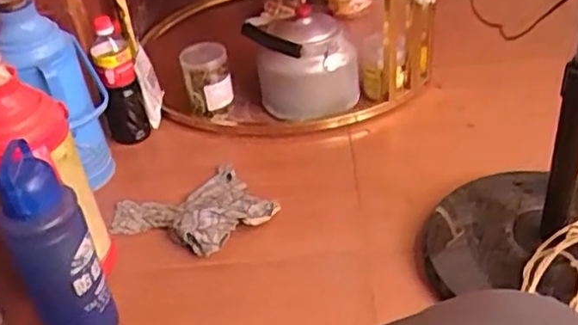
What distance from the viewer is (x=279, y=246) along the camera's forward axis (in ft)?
3.475

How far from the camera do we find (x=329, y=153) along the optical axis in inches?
48.15

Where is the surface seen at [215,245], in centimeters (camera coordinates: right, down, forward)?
(-11.8, 13.3, 104.6)

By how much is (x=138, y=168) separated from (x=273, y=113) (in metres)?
0.292

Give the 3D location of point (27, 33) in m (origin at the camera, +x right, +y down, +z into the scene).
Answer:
(-0.416, -0.204, 1.032)

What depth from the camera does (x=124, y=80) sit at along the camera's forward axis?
1.230 meters

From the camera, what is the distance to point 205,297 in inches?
39.57

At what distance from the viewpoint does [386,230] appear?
106.4 centimetres

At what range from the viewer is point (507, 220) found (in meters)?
0.996

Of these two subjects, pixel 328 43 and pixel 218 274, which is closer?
pixel 218 274

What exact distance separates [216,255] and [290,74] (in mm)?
397

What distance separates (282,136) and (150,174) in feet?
0.876

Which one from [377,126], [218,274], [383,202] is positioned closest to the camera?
[218,274]

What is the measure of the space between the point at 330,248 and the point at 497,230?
25.5cm

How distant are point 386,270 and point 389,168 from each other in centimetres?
22.8

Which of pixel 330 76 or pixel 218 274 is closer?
pixel 218 274

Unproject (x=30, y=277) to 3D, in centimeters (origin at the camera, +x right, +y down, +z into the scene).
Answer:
(-33.2, 14.8, 83.6)

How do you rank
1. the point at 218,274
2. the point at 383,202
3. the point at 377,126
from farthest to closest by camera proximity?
the point at 377,126, the point at 383,202, the point at 218,274

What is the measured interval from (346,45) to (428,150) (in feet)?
0.801

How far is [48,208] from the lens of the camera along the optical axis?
30.94 inches

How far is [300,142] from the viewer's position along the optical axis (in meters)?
1.255

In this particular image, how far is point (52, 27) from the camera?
1068mm
